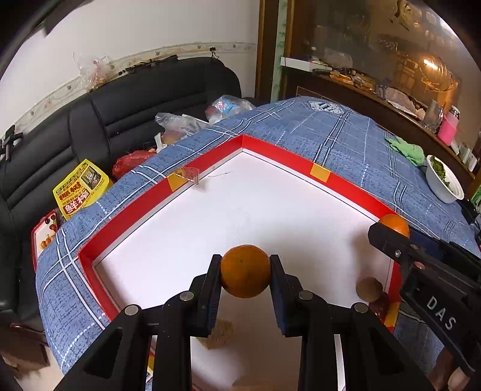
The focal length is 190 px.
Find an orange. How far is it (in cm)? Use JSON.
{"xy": [244, 265], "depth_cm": 10.3}
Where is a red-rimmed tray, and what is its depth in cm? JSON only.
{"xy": [259, 194], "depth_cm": 21.3}
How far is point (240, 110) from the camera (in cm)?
78.0
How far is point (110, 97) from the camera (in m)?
0.61
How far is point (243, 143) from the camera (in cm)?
26.1
